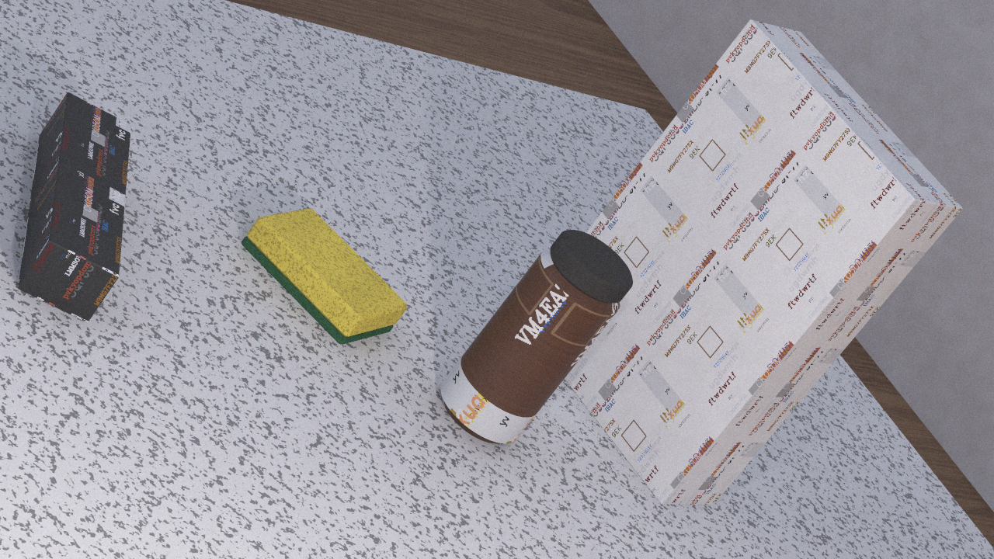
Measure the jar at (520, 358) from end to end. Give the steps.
Physical size ≈ 15.0 cm
Edges: (465, 430), (607, 245)
Size in the image = √((607 − 465)² + (430 − 245)²) = 233 px
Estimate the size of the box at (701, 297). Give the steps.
Physical size ≈ 28.7 cm
Edges: (597, 422), (865, 103)
Size in the image = √((865 − 597)² + (422 − 103)²) = 417 px
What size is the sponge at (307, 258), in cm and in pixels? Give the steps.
Physical size ≈ 10.9 cm
Edges: (265, 216), (382, 333)
Size in the image = √((382 − 265)² + (333 − 216)²) = 165 px
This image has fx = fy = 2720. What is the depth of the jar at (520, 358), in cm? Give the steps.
Depth = focal length × physical size / size in the image = 2720 × 15.0 / 233 = 175.1 cm
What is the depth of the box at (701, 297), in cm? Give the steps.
Depth = focal length × physical size / size in the image = 2720 × 28.7 / 417 = 187.2 cm
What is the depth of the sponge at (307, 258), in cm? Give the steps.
Depth = focal length × physical size / size in the image = 2720 × 10.9 / 165 = 179.7 cm
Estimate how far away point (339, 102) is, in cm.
204.4
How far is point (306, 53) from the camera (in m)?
2.08
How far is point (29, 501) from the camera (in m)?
1.42
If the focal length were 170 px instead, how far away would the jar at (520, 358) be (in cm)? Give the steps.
Depth = focal length × physical size / size in the image = 170 × 15.0 / 233 = 10.9 cm
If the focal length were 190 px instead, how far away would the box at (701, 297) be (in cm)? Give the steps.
Depth = focal length × physical size / size in the image = 190 × 28.7 / 417 = 13.1 cm
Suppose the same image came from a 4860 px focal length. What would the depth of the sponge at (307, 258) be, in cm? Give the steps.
Depth = focal length × physical size / size in the image = 4860 × 10.9 / 165 = 321.1 cm
